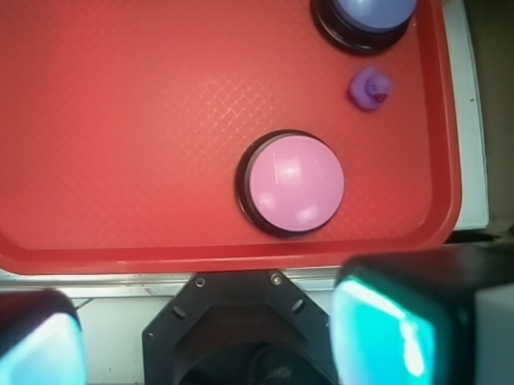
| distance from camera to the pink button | 9.9 in |
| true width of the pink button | 2.8 in |
